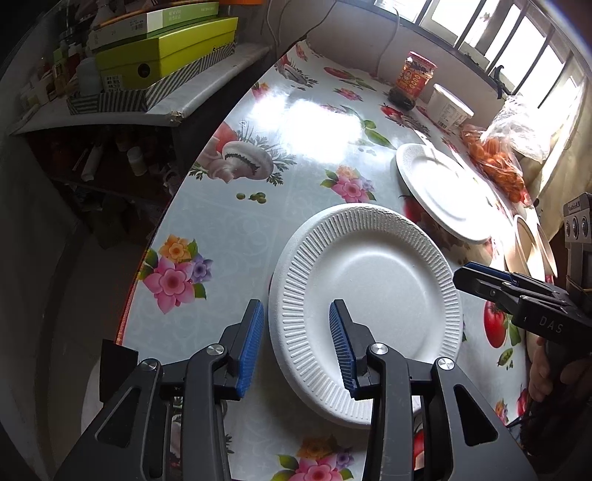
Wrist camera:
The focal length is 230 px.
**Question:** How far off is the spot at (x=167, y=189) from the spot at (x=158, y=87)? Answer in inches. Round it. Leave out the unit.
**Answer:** 12

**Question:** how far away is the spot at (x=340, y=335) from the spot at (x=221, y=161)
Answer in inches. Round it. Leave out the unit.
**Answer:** 7

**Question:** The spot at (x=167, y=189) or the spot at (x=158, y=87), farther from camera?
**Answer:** spot at (x=167, y=189)

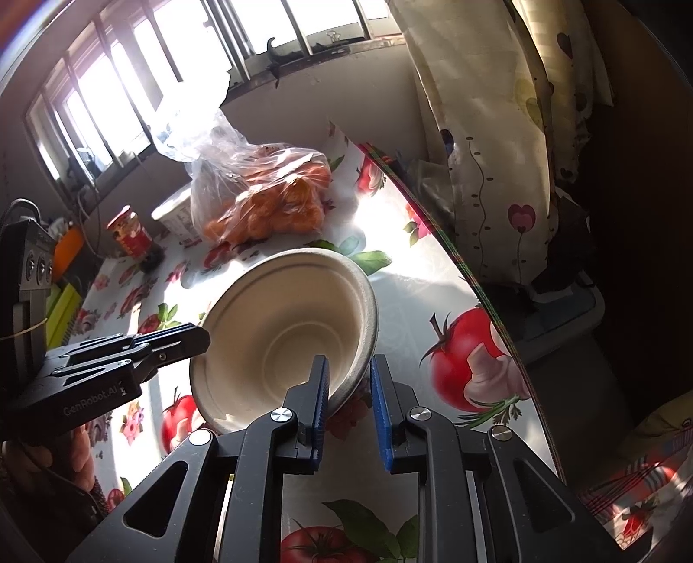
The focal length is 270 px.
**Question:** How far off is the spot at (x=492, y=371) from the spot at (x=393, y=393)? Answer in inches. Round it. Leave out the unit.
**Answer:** 3

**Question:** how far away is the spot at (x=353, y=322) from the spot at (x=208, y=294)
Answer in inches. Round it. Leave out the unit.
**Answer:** 9

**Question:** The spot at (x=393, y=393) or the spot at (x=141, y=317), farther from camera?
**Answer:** spot at (x=141, y=317)

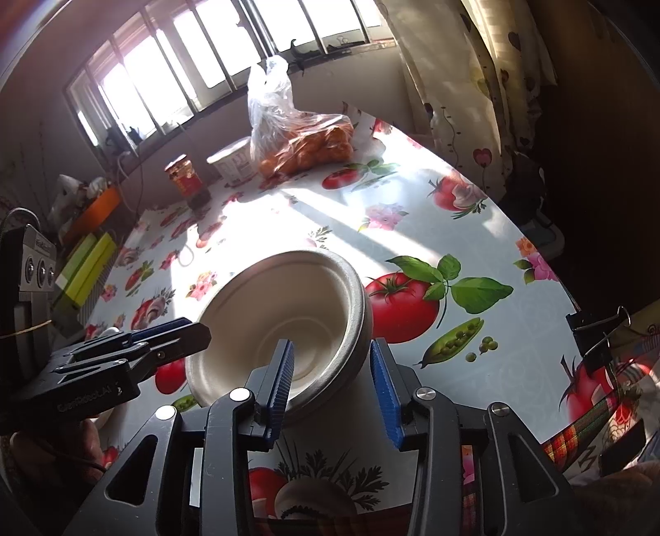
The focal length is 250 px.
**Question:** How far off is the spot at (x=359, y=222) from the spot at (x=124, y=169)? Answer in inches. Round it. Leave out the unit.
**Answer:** 35

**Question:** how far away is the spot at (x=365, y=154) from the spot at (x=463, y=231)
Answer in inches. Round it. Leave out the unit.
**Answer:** 11

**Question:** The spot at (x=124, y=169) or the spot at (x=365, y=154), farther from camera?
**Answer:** spot at (x=124, y=169)

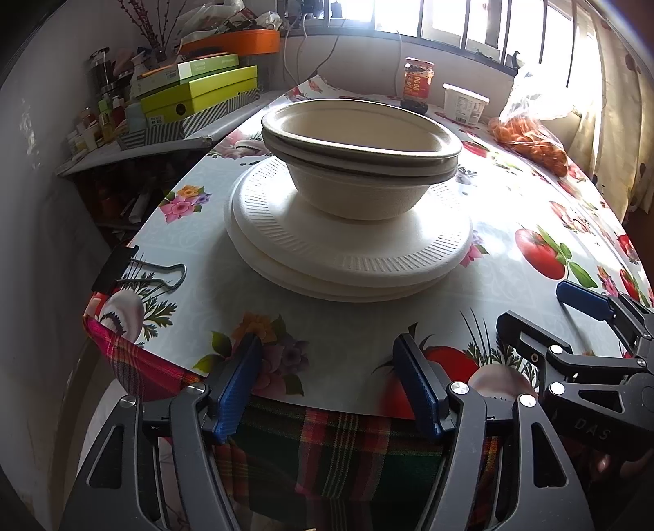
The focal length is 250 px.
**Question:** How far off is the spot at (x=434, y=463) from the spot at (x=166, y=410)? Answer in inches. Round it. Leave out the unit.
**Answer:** 5

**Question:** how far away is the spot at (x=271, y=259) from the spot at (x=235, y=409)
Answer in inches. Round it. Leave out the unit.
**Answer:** 3

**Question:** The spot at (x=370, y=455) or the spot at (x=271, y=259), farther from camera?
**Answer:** spot at (x=271, y=259)

